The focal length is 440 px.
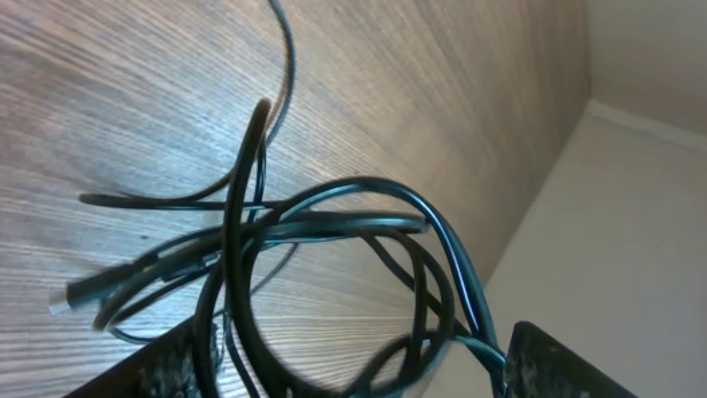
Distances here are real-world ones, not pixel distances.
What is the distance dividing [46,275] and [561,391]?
0.751ft

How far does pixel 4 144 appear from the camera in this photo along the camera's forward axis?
17.5 cm

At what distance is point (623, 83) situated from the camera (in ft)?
2.413

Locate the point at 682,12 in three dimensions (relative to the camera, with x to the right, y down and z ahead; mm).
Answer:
(409, -232, 513)

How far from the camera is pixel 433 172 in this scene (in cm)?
46.9

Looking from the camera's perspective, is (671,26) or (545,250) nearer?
(671,26)

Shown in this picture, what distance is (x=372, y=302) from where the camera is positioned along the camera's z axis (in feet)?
1.634

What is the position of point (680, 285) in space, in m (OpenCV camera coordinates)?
(0.568, 0.150, 0.728)

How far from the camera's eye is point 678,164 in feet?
2.527

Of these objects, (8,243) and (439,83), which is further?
(439,83)

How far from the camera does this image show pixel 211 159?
0.250m

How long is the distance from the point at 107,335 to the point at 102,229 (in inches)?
2.82

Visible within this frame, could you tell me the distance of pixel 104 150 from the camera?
0.671 feet

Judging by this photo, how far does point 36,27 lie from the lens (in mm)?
165

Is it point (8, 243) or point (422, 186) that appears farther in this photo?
point (422, 186)

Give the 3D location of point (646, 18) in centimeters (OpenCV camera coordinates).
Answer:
(39.3, -24.3, 55.6)

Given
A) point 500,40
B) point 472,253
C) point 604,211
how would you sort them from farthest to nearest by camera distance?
point 604,211, point 472,253, point 500,40

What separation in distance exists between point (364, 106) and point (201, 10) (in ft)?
0.489

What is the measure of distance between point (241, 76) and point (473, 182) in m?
0.399

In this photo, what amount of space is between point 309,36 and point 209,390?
218mm

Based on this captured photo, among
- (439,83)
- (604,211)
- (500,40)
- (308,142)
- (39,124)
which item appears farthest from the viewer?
(604,211)

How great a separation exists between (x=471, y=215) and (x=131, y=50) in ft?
1.681

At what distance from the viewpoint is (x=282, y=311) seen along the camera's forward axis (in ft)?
1.220
